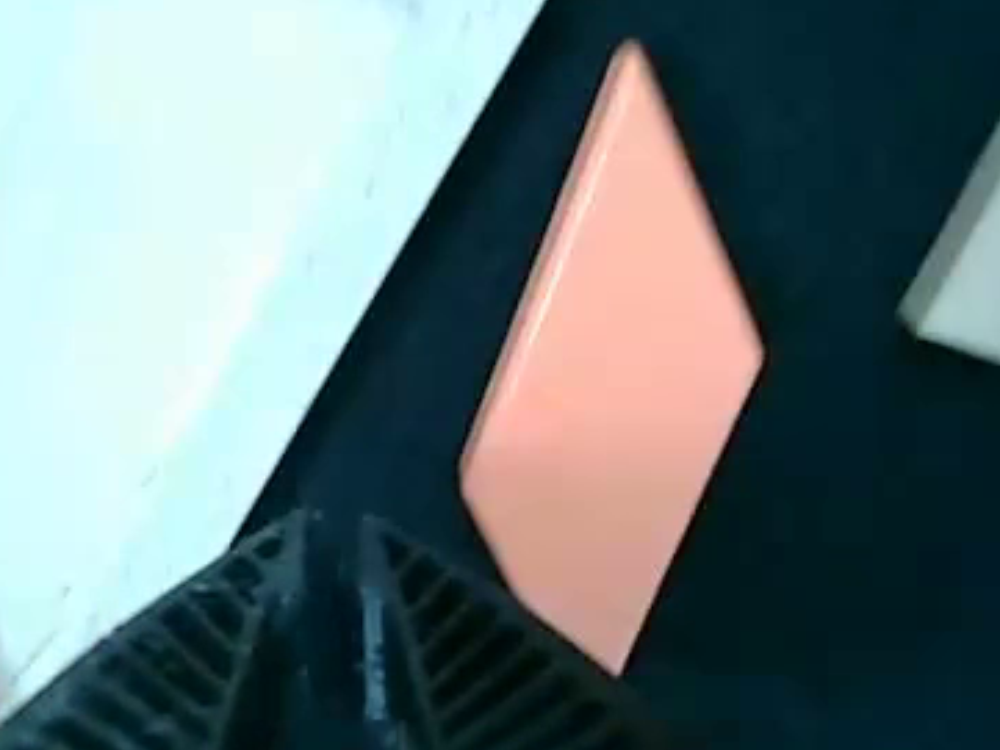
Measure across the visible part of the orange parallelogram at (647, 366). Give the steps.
Physical size ≈ 2.8 cm
Edge pixels: (516, 316), (744, 403)
Size in pixels = √((744 - 516)² + (403 - 316)²) = 244 px
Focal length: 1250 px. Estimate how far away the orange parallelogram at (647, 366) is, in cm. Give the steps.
Distance = focal length × physical size / size in pixels = 1250 × 2.8 / 244 = 14.3 cm
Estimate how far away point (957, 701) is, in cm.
16.2
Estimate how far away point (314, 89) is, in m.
0.134
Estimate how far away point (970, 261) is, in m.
0.134
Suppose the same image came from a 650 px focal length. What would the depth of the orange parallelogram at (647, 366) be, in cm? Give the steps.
Distance = focal length × physical size / size in pixels = 650 × 2.8 / 244 = 7.5 cm
